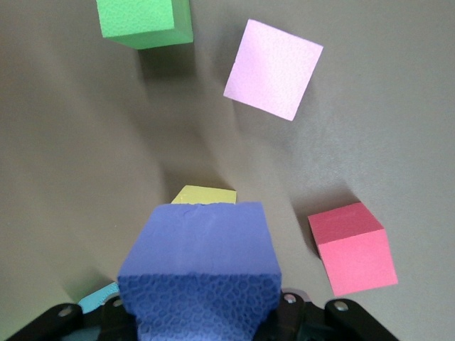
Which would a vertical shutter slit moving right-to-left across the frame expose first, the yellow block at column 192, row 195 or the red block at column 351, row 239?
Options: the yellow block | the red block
the red block

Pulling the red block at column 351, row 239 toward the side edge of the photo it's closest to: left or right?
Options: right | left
right

